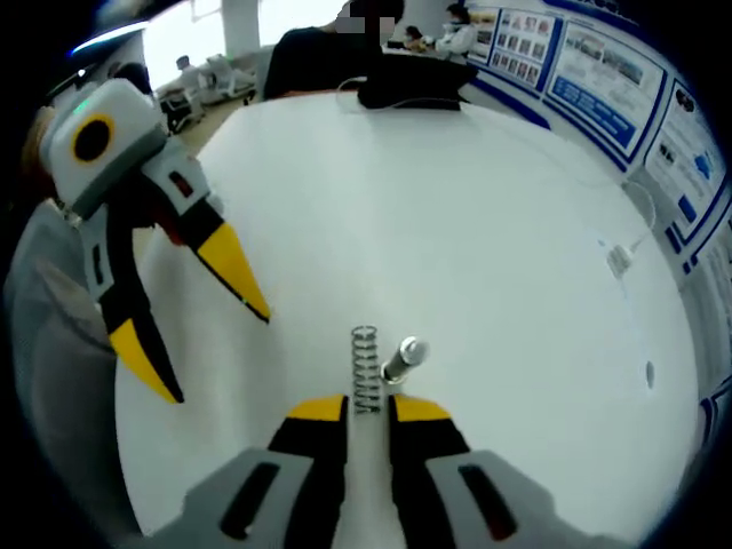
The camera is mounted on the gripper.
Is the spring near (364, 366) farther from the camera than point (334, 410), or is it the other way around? spring near (364, 366)
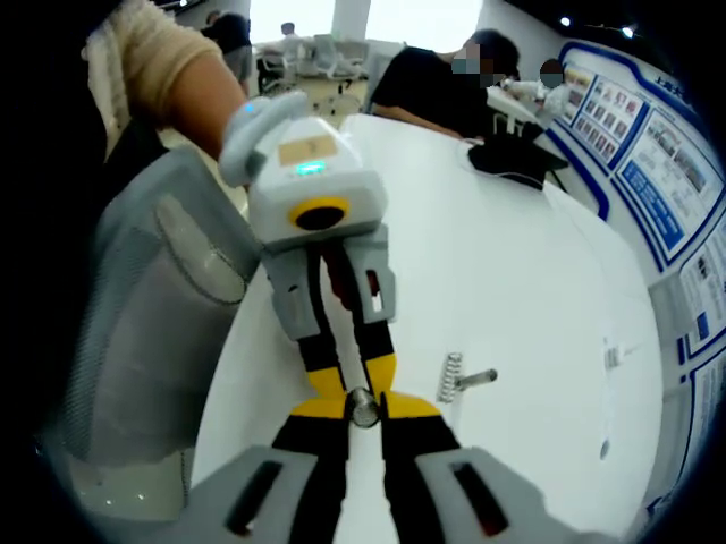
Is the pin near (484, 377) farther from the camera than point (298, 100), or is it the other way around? pin near (484, 377)
